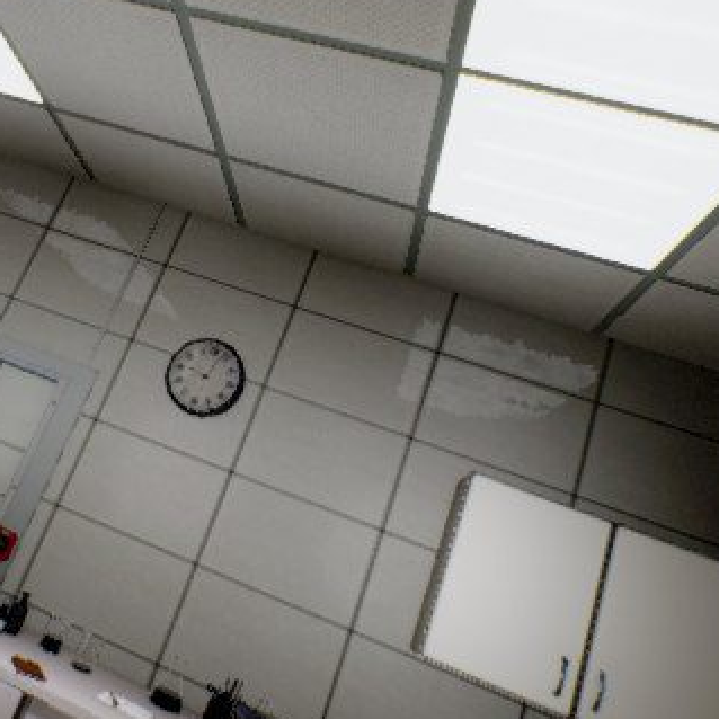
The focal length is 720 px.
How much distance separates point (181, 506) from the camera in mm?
3740

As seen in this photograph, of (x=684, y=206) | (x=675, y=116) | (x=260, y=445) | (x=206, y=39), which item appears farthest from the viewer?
(x=260, y=445)

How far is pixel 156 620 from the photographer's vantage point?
11.8ft

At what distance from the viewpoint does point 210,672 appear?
3.54m

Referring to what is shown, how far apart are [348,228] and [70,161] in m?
1.76

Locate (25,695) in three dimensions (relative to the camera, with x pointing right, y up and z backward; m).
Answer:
(-1.37, -1.35, -2.87)

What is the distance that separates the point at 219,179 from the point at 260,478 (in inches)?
62.4

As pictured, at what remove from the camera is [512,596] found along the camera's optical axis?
3265mm

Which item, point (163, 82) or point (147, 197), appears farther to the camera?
point (147, 197)

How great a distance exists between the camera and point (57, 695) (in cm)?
280

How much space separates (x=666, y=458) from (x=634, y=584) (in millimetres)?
831

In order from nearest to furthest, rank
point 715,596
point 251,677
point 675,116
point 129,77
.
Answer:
point 675,116 < point 129,77 < point 715,596 < point 251,677

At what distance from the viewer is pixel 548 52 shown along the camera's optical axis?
2212 mm

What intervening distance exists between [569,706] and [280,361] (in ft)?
6.55

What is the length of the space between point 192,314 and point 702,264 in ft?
8.11

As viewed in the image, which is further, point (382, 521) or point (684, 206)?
point (382, 521)

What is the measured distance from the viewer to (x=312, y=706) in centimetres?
352

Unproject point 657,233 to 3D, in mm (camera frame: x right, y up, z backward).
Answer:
(1112, 506, -2982)

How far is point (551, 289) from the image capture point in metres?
3.72

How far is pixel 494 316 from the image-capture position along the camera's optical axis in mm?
4074

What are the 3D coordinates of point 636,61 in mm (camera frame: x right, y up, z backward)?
(774, 864, -2162)

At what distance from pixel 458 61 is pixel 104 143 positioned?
7.07 feet

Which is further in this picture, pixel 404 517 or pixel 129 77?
pixel 404 517
